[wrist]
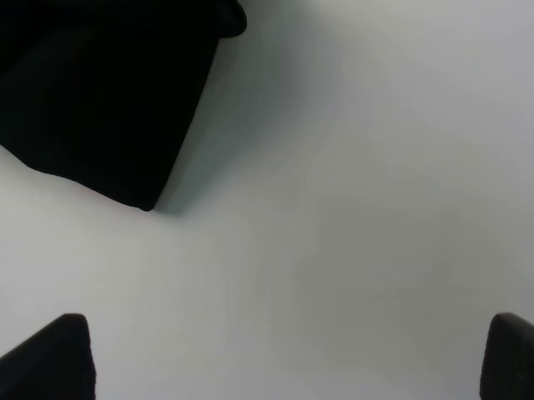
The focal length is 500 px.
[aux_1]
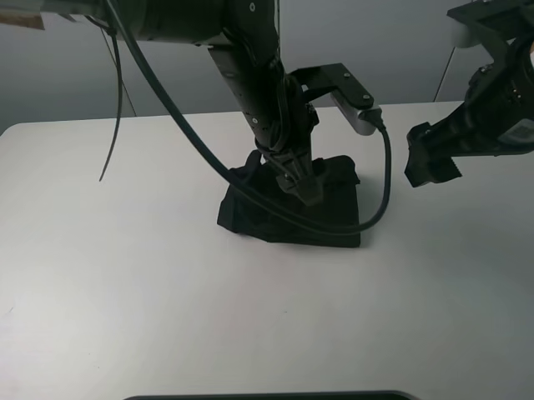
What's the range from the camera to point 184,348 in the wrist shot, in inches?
about 11.9 in
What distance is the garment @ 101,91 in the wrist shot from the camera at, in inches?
about 11.1 in
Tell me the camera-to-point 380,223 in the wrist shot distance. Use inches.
about 12.4 in
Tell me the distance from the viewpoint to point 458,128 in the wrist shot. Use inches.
about 12.7 in
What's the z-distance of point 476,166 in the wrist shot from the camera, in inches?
about 12.7 in
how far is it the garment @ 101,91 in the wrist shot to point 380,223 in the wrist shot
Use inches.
about 7.2 in
